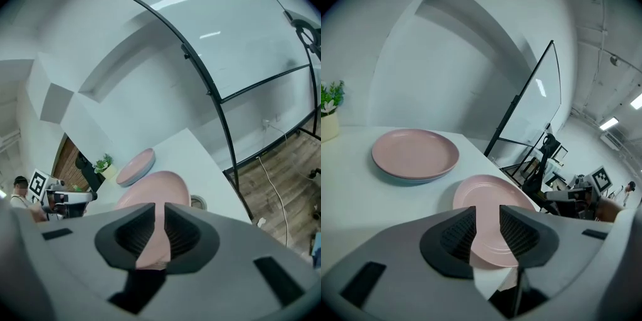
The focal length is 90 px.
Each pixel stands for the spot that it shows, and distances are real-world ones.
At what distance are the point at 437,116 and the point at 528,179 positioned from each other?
4.018 feet

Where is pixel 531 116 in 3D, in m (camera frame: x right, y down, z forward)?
(0.469, -0.424, 0.786)

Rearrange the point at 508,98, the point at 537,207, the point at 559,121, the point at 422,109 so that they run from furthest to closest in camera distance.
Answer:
1. the point at 559,121
2. the point at 508,98
3. the point at 422,109
4. the point at 537,207

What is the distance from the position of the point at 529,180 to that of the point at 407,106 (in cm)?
139.3

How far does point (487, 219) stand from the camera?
0.699 feet

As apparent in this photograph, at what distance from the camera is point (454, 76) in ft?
1.599

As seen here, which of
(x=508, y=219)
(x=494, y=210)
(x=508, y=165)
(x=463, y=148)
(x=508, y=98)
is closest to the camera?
(x=508, y=219)

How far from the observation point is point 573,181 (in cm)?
315.9

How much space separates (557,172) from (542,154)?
1.730 ft

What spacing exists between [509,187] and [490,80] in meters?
0.814

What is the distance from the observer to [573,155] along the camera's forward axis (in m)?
3.167

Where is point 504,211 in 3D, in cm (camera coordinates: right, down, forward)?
(2.2, 5.1, 8.6)

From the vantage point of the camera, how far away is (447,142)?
1.158ft

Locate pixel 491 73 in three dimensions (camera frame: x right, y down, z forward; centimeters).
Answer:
(6.8, -69.2, 59.5)

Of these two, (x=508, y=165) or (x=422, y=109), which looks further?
(x=508, y=165)

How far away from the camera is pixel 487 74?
0.587 metres

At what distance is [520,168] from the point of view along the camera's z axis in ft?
8.405

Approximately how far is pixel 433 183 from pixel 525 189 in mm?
1143

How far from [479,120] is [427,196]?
0.811 metres

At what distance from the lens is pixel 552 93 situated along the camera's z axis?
0.761 meters

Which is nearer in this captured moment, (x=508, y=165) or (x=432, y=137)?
(x=432, y=137)

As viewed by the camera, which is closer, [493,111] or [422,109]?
[422,109]

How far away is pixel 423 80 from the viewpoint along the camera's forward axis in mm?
408
